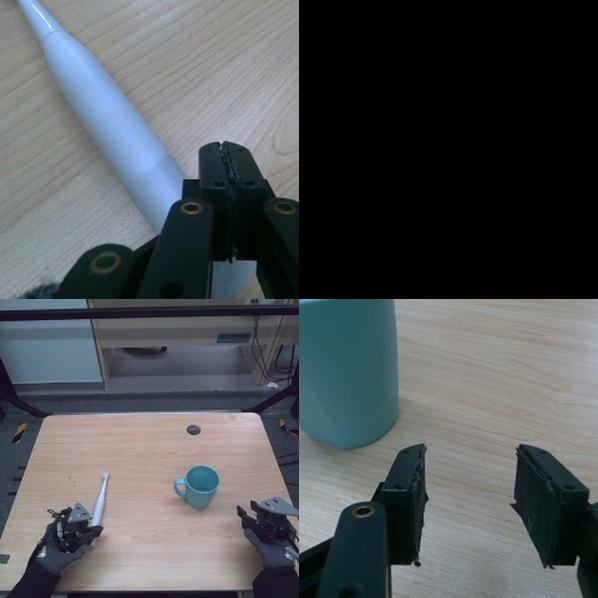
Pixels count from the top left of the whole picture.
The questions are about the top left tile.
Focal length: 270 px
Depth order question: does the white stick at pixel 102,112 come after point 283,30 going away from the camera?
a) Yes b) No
b)
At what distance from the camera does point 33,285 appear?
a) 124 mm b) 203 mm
a)
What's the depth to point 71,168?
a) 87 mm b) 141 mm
b)
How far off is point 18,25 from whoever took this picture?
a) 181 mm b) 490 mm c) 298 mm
a)
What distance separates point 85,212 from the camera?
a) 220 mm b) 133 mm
b)
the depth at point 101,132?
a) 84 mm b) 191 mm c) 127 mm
c)
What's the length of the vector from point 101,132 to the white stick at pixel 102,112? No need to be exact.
9 mm.
